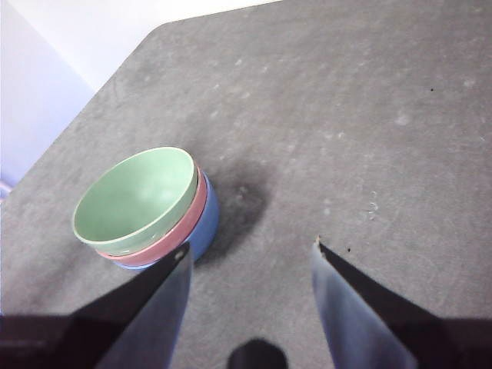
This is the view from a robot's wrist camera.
Operator: How far must the jaws travel forward to reach the level of the green bowl at <134, 196>? Report lengths in cm.
Robot: 32.2cm
Operator: How much lateral travel brings the tool tip in line with the red bowl at <181, 231>? Report lengths in cm.
Robot: 7.4cm left
Operator: How far should the hand move laterally to line up with the green bowl at <134, 196>? Report lengths in cm.
Robot: 16.0cm left
